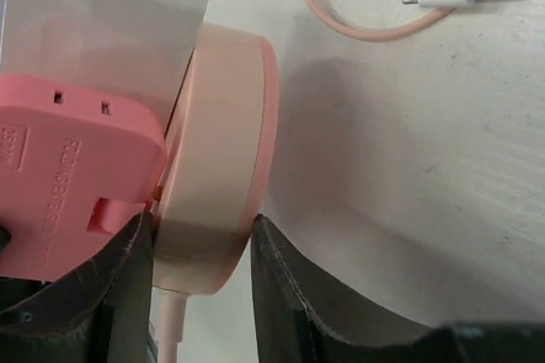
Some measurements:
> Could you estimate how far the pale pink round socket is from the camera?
137 mm
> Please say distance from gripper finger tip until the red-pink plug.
47 mm
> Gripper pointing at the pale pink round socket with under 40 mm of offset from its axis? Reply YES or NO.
YES
